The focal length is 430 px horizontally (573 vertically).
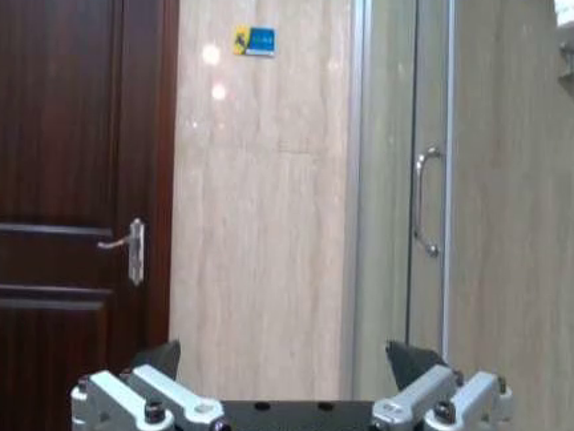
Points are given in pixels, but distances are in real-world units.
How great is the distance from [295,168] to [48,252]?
2.494 ft

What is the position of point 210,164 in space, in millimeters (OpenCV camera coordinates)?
(-220, -111, 1225)

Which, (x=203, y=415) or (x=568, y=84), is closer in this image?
(x=203, y=415)

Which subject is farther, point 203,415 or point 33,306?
point 33,306

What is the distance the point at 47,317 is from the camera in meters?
1.25

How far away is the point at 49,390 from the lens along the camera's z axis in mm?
1251

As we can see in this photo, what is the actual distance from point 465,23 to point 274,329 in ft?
2.91

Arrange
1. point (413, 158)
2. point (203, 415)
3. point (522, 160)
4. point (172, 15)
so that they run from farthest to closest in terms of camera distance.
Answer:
point (522, 160), point (172, 15), point (413, 158), point (203, 415)

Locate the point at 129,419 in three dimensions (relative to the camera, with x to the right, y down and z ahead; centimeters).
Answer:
(-4.9, 4.8, 13.2)

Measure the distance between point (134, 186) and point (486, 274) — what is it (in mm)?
1078

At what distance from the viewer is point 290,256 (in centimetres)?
126.1

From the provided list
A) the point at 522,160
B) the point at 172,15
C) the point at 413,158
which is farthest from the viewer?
the point at 522,160

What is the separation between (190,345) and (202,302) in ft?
0.31

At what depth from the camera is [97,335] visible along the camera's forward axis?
1.27 meters

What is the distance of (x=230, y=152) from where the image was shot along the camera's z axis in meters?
1.23

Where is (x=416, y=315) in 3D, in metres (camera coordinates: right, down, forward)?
(0.256, 0.149, 0.877)

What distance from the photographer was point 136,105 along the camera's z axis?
1284mm

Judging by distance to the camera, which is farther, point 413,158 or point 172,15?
point 172,15

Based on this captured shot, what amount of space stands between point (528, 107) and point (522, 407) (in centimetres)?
67.1

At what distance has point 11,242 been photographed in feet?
4.04

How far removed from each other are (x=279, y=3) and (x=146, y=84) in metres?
0.44

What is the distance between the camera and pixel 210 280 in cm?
122.3

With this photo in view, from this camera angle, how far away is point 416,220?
34.58 inches
